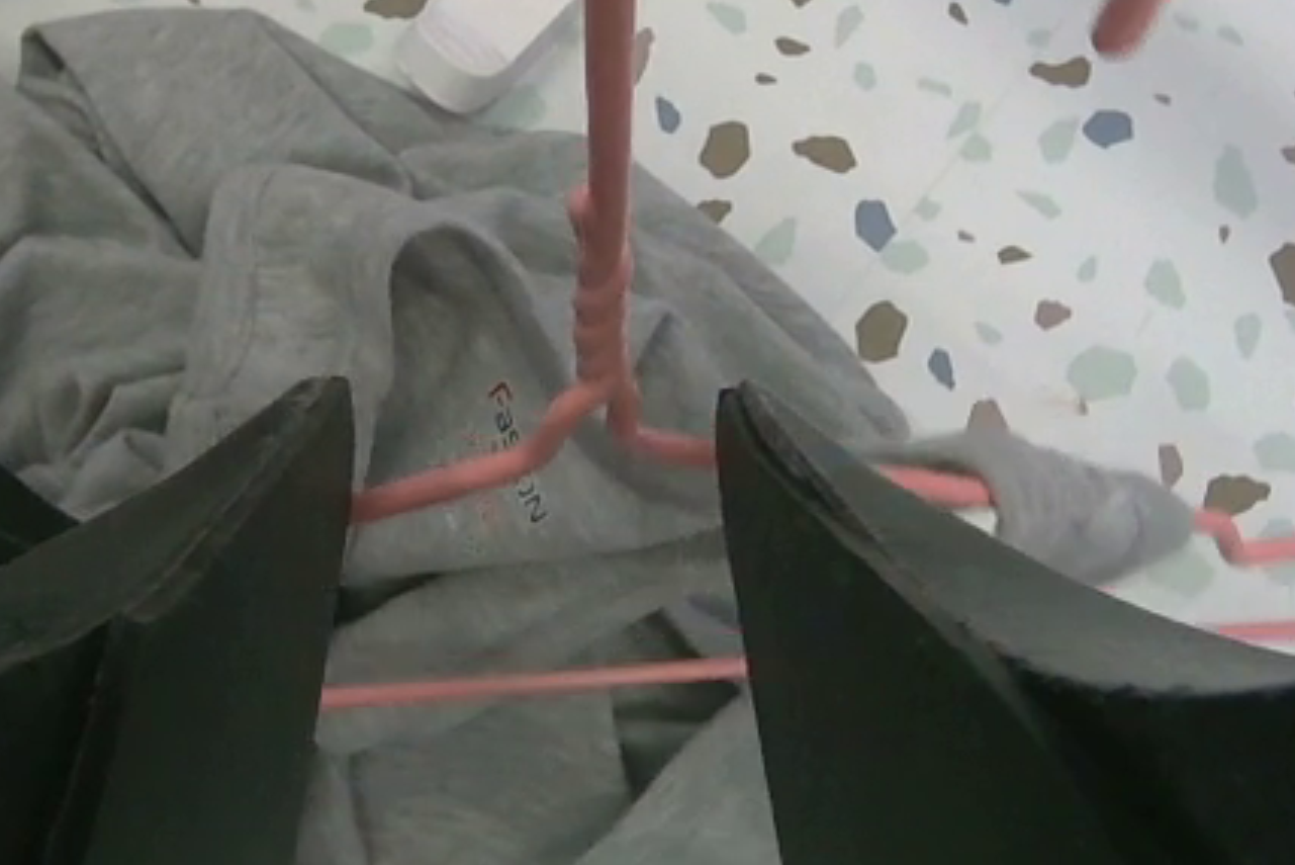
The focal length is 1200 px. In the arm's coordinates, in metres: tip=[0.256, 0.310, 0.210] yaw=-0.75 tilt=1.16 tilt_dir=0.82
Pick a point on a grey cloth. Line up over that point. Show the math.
Grey cloth: at (107, 253)
Spot straight below the gripper: (531, 492)
Gap right in the image ≈ -0.112 m
Gap up in the image ≈ 0.066 m
Image right, in the arm's axes = (cos(yaw), sin(yaw)) = (cos(-0.75), sin(-0.75)) = (0.732, -0.682)
Image up, in the arm's axes = (-sin(yaw), cos(yaw)) = (0.682, 0.732)
Move = gap right × image right + gap up × image up = -0.112 × (0.732, -0.682) + 0.066 × (0.682, 0.732) = (-0.037, 0.125) m
Target = tip + move = (0.256, 0.310) + (-0.037, 0.125) = (0.219, 0.435) m
Length of the move = √((-0.037)² + 0.125²) = 0.130 m
Lined up to begin with (within 0.02 m)? 0.130 ≥ 0.02, so no
